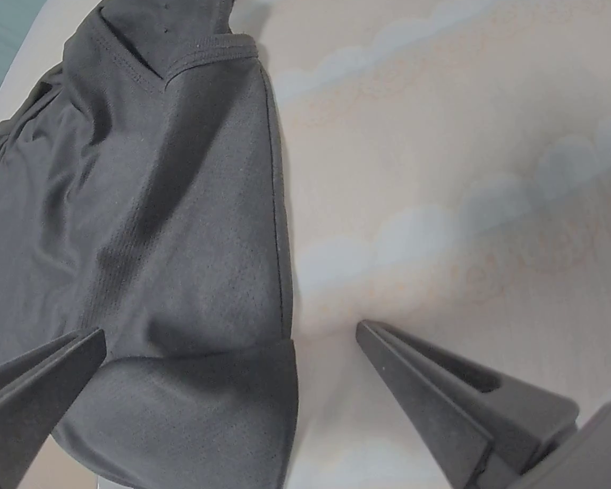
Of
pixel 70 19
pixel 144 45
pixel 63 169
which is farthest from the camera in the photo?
pixel 70 19

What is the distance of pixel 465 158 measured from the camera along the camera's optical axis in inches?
3.39

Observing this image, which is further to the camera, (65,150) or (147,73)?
(65,150)

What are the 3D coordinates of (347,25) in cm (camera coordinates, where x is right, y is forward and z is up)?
(2.5, 10.5, 9.7)

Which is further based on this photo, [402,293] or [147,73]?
[147,73]

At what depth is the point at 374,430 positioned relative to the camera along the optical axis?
8.4 cm

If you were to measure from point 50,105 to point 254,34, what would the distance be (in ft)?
0.840

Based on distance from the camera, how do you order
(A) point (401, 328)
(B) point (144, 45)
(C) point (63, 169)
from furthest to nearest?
(C) point (63, 169)
(B) point (144, 45)
(A) point (401, 328)

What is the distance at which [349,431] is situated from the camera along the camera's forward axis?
0.281 feet

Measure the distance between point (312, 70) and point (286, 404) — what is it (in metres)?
0.131

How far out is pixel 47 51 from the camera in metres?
0.259

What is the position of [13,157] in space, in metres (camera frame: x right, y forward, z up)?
(-0.356, 0.203, 0.097)

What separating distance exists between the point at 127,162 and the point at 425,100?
0.489 feet

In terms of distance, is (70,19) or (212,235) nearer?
(212,235)

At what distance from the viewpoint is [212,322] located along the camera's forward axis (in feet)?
0.313

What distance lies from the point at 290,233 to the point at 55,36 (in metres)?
0.590

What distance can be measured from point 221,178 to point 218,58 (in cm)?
5.6

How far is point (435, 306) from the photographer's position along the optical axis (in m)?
0.084

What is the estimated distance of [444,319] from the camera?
0.083 metres

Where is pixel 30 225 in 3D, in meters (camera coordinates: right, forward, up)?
(-0.223, 0.153, 0.006)

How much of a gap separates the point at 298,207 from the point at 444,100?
0.217ft

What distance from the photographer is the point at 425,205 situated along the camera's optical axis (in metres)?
0.089

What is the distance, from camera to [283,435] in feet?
0.291
